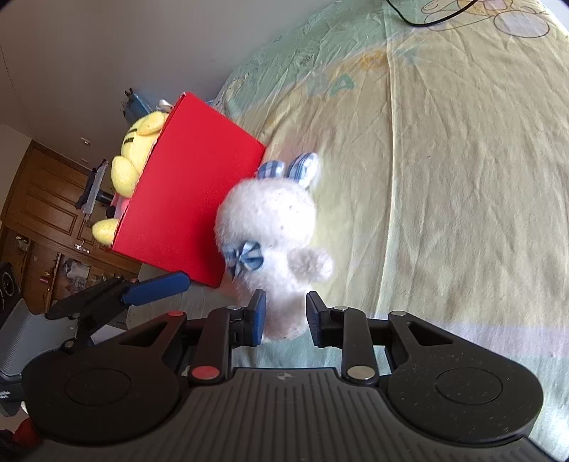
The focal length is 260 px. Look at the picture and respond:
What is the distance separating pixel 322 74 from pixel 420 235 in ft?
0.888

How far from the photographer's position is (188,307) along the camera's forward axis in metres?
0.323

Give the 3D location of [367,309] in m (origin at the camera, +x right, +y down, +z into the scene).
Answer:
(0.052, 0.050, 0.159)

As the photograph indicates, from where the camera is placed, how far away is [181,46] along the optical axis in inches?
24.82

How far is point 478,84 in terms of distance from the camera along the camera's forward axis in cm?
14.6

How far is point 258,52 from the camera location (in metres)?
0.601

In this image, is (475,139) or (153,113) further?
(153,113)

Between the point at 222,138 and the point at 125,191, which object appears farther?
the point at 222,138

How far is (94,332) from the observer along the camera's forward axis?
0.153 meters

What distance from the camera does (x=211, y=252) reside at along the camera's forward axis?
28.5 cm

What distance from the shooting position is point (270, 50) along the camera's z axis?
536mm

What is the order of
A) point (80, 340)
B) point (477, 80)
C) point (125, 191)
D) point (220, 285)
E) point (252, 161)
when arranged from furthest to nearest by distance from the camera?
point (252, 161)
point (220, 285)
point (125, 191)
point (477, 80)
point (80, 340)

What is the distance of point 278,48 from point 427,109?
476 millimetres

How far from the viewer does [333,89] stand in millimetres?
281

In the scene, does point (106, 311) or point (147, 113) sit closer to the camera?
point (106, 311)

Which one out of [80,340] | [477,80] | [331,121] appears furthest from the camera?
[331,121]

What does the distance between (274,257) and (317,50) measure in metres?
0.384

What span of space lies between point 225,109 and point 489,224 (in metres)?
0.570

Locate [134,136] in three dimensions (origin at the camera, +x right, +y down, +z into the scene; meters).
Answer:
(-0.159, -0.099, 0.234)

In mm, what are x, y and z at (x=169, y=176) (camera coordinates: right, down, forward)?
(-119, -56, 250)

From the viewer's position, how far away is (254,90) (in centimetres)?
47.6

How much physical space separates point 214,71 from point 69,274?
2605mm

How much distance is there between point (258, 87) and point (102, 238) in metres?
0.400
